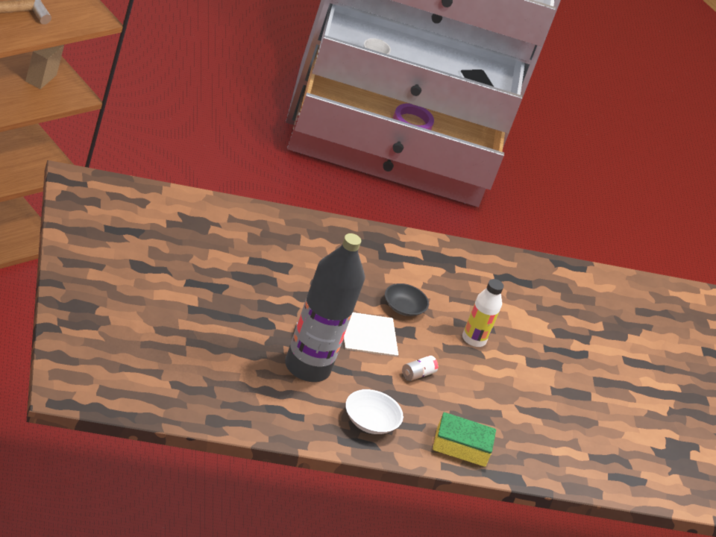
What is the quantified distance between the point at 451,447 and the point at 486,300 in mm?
341

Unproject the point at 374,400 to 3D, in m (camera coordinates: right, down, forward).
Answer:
(0.031, 0.240, 4.945)

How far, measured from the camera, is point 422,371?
16.502 feet

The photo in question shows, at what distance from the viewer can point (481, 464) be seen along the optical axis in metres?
4.911

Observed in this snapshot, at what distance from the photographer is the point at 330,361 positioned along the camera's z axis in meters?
4.944

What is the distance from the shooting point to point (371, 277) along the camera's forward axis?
5.239 metres

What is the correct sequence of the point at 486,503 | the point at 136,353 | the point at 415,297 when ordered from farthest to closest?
the point at 486,503
the point at 415,297
the point at 136,353

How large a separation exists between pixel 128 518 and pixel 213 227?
2.842ft

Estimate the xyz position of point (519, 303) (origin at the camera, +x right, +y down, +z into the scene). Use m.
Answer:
(0.315, 0.068, 5.302)

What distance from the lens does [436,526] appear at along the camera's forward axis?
19.805 ft

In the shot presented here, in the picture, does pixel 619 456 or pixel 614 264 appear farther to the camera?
pixel 614 264

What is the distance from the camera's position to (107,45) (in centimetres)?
706.4

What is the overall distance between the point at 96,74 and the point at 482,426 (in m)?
2.348

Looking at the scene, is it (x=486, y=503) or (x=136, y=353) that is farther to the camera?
(x=486, y=503)

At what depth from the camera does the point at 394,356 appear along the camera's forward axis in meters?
5.079

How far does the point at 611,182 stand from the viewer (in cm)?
721.3

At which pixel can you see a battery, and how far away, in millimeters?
[420,368], 5027 millimeters

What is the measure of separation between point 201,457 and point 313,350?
114.9cm
